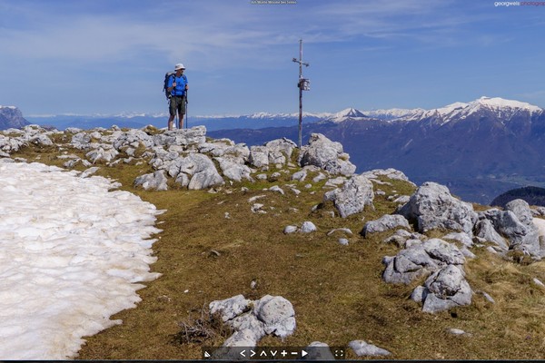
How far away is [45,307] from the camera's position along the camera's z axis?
40.4ft

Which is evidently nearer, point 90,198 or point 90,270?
point 90,270

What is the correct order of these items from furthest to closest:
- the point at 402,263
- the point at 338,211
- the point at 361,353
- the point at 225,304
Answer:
the point at 338,211
the point at 402,263
the point at 225,304
the point at 361,353

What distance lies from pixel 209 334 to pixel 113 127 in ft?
165

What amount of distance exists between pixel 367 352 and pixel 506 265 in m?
8.16

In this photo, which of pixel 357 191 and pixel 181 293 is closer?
pixel 181 293

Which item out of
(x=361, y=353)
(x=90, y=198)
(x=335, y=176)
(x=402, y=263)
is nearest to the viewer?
(x=361, y=353)

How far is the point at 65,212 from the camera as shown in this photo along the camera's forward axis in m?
22.7

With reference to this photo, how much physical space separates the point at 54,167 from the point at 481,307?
36.5 metres

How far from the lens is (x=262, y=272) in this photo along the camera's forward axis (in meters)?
15.9

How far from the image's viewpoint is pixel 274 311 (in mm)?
10867

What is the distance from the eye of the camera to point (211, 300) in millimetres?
13836

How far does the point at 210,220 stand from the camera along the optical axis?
2298 cm

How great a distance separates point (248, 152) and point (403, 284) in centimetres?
2843

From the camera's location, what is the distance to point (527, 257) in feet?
54.5

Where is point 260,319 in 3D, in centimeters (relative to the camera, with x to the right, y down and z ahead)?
(-35, 390, 1088)

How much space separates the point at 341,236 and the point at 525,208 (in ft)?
35.7

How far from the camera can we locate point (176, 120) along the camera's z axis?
163 feet

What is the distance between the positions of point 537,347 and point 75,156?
4159 centimetres

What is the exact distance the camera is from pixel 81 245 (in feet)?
59.5

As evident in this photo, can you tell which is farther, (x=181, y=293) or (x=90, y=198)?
(x=90, y=198)

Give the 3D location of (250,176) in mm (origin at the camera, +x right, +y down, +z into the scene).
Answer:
(-1990, -447, 34531)

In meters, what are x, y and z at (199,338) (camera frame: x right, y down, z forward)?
(-2.01, 4.33, 10.62)
